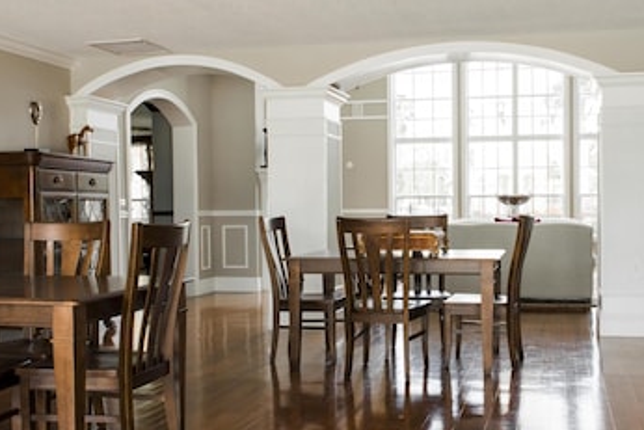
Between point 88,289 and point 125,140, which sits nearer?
point 88,289

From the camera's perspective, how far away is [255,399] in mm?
4393

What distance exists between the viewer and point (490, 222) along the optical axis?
7979mm

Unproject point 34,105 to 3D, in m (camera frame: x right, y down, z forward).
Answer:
(-2.33, -0.89, 7.12)

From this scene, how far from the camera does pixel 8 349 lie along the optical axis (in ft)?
11.7

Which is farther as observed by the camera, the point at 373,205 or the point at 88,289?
the point at 373,205

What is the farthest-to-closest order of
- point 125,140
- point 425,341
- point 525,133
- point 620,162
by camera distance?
point 525,133 → point 125,140 → point 620,162 → point 425,341

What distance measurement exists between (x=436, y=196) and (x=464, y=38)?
23.8ft

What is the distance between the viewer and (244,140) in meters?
10.5

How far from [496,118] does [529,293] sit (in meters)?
6.23

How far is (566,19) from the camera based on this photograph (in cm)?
589

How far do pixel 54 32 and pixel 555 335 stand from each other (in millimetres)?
4444

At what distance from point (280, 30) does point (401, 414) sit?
11.3 feet

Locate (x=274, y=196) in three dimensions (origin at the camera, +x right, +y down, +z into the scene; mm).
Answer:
(-397, -158, 7227)

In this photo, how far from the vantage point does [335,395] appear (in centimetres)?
442

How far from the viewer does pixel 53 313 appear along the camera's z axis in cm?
291

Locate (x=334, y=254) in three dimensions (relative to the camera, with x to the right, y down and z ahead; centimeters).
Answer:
(9, 26, 560)

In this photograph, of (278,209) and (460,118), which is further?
(460,118)

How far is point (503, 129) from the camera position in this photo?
1350 cm

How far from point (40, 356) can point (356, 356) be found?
257 cm

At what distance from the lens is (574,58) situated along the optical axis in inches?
249

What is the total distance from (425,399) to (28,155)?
12.1ft

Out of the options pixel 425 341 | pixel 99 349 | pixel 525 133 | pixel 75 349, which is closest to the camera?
pixel 75 349
